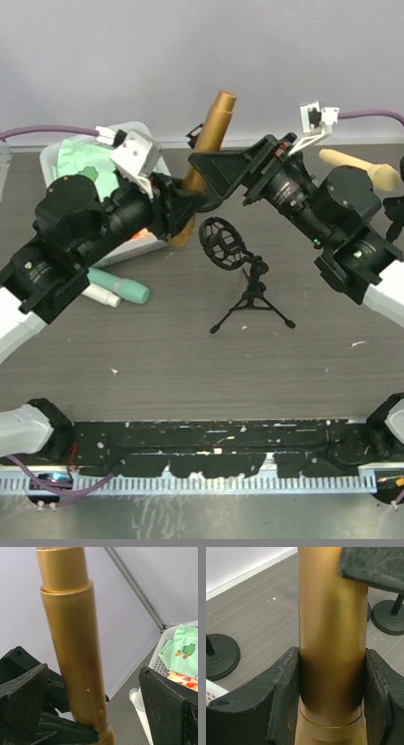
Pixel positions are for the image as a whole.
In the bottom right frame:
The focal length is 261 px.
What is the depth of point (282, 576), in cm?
73.3
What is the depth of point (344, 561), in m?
0.085
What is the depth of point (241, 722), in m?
0.052
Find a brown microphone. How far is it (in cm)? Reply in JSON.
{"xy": [332, 583], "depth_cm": 10.8}
